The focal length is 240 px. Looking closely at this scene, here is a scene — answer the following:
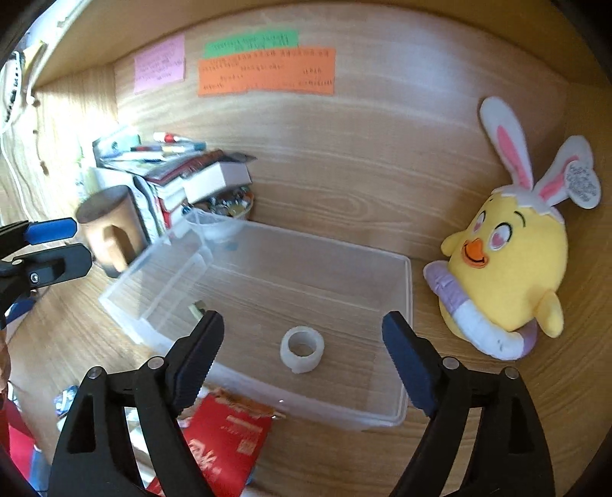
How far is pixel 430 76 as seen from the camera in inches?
7.14

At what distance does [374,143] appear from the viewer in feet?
0.85

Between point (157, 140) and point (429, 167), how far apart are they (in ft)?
1.46

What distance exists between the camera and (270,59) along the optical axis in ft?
0.74

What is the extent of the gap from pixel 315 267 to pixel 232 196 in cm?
16.4

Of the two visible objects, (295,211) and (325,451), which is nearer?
(325,451)

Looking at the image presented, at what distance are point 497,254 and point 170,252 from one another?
33.8cm

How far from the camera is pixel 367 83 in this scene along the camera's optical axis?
8.53 inches

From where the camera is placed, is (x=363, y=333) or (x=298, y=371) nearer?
(x=298, y=371)

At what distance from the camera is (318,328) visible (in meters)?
0.24

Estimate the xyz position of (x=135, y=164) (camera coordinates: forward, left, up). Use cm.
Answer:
(25.2, 23.3, 12.5)

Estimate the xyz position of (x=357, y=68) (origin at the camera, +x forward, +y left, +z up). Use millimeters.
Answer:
(208, -64, 217)

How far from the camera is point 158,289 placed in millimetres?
231

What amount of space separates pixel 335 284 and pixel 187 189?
0.24 meters

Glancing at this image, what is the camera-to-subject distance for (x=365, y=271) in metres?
0.25

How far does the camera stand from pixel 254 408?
155mm

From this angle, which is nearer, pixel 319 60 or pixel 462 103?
pixel 462 103

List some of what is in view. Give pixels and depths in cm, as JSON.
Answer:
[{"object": "red packet", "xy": [226, 432], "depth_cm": 12.5}]
